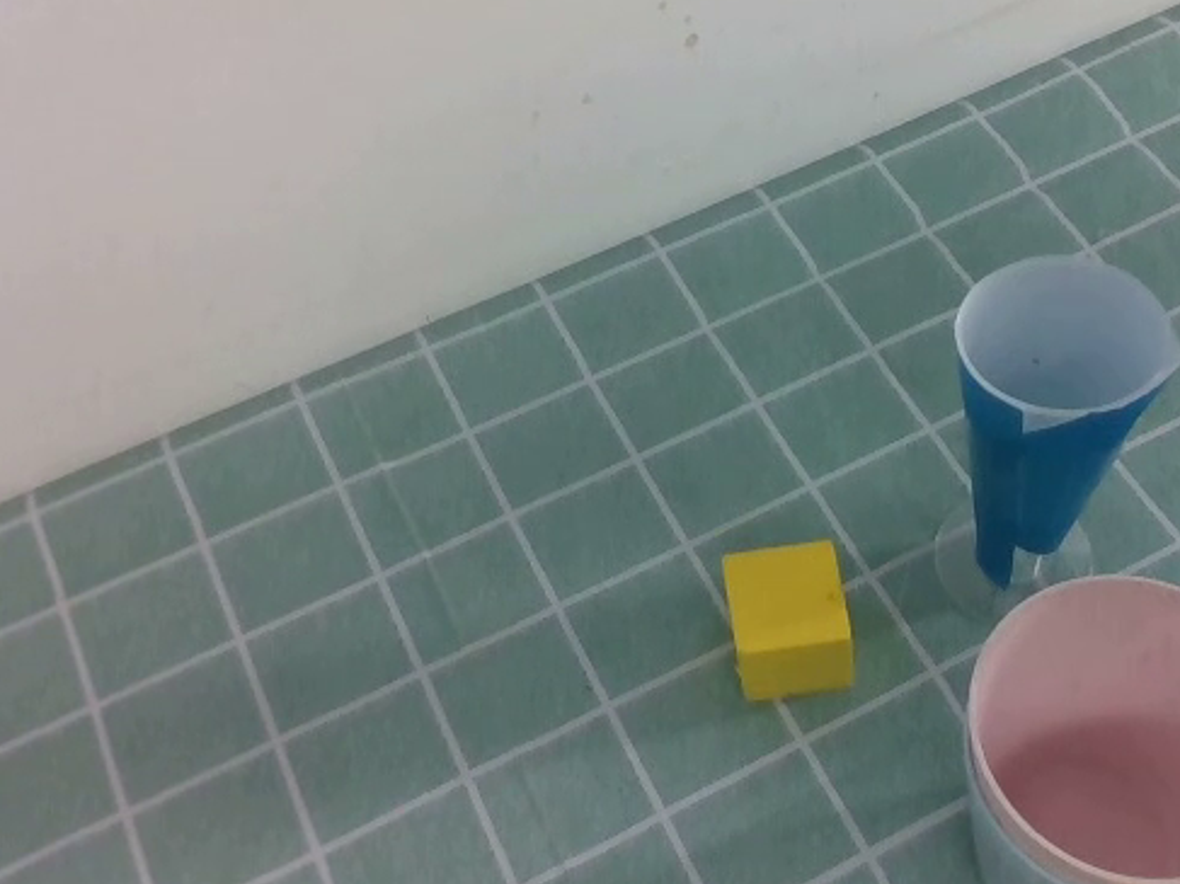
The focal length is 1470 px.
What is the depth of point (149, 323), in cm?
51.1
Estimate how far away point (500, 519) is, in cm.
52.3
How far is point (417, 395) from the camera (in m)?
0.56
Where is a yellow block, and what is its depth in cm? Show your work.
Location: (783, 589)
Endpoints: (779, 549), (800, 690)
Size in the image = √((800 − 779)² + (690 − 549)²) = 143 px
True size ≈ 4.6 cm
Depth = focal length × true size / size in the image = 1470 × 4.6 / 143 = 47.3 cm
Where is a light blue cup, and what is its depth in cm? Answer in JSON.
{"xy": [1069, 347], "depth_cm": 42.5}
